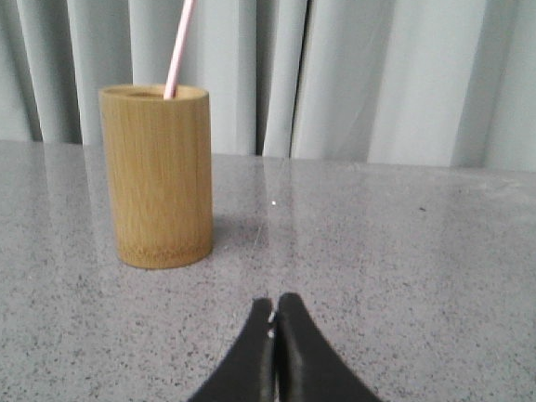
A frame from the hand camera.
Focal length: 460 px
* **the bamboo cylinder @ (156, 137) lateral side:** Left
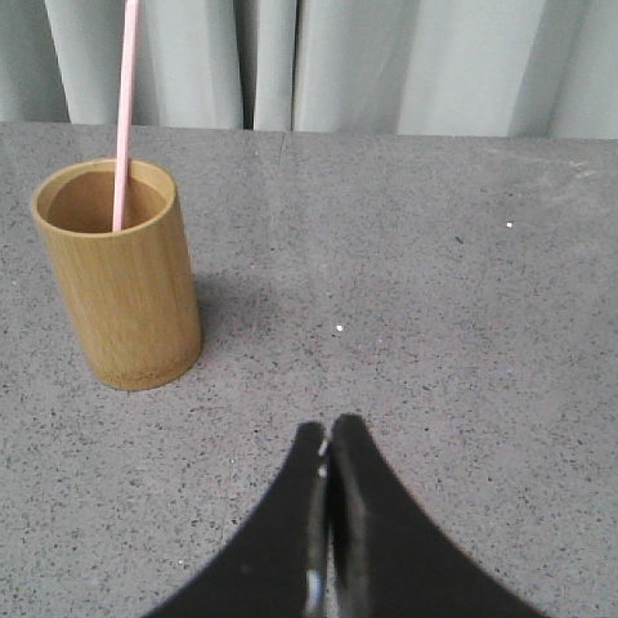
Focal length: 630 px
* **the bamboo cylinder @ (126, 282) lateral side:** Left
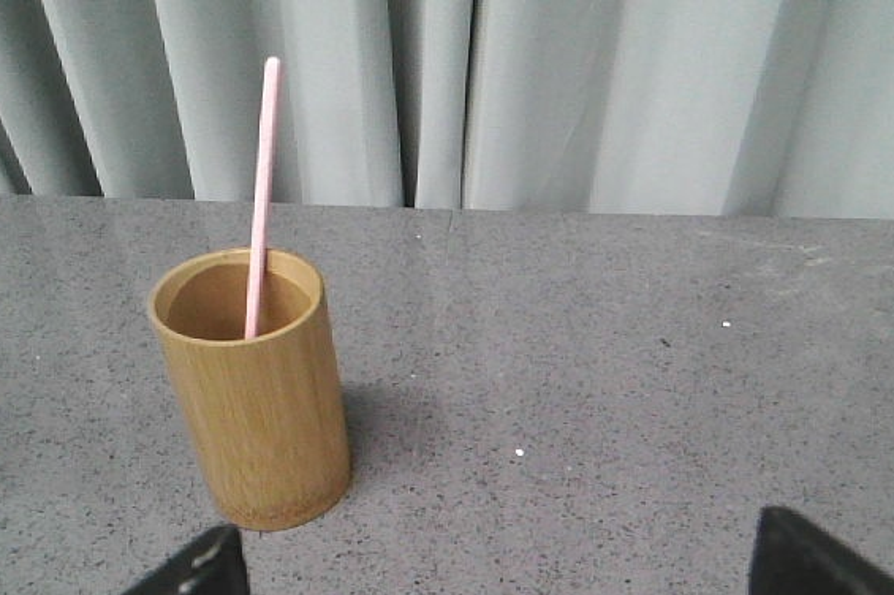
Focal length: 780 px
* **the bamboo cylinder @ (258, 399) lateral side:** Left
